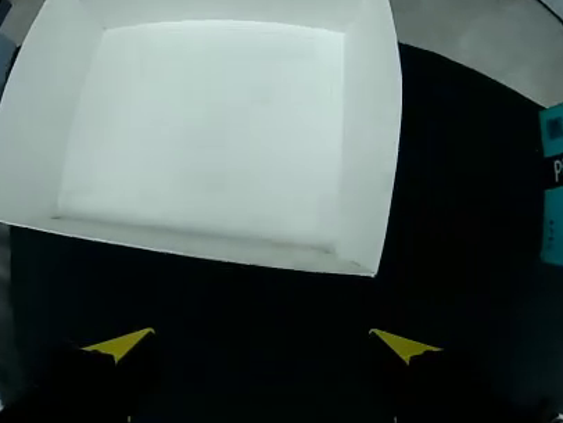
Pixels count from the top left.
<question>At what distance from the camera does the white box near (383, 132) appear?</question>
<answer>~22.5 cm</answer>
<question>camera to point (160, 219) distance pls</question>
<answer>~33.0 cm</answer>
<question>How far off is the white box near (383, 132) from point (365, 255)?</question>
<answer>~10.1 cm</answer>
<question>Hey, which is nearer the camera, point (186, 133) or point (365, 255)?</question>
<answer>point (365, 255)</answer>
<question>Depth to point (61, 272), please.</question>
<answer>~31.7 cm</answer>
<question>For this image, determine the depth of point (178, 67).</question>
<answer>~33.6 cm</answer>
